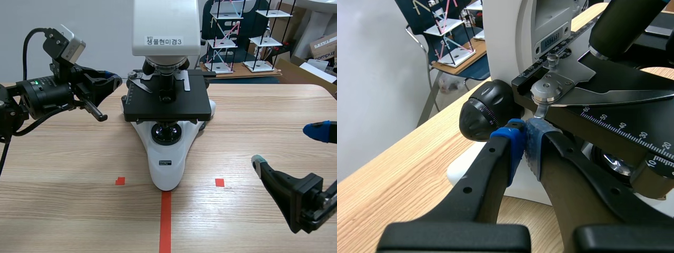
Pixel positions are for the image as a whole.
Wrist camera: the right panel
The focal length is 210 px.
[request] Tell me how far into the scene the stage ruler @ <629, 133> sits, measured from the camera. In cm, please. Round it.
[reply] 10 cm
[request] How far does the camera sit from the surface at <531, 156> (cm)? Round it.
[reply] 12 cm
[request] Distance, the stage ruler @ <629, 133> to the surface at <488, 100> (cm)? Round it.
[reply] 12 cm
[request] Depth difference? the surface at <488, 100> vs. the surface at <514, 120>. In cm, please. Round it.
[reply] 5 cm
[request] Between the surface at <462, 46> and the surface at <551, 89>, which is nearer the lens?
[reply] the surface at <551, 89>
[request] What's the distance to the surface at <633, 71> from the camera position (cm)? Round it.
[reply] 12 cm
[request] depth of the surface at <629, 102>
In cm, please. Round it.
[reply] 11 cm
